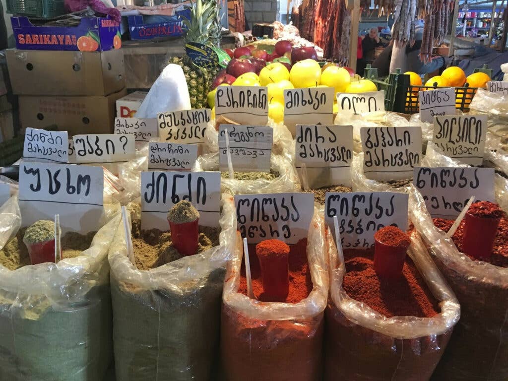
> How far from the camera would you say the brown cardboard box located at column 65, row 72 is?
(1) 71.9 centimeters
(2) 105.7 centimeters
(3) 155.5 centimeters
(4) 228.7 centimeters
(4)
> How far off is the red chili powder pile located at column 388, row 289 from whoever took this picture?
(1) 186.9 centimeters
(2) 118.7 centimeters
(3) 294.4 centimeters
(2)
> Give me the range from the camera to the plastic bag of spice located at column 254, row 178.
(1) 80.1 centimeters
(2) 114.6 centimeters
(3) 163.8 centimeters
(3)
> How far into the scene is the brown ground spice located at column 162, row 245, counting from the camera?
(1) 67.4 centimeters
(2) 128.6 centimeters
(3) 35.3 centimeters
(2)
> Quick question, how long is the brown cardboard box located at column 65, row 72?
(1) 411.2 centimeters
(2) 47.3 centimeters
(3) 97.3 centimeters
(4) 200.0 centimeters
(2)
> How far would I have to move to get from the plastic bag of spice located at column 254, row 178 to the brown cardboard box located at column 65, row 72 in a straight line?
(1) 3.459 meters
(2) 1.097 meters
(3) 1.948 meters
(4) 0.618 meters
(2)
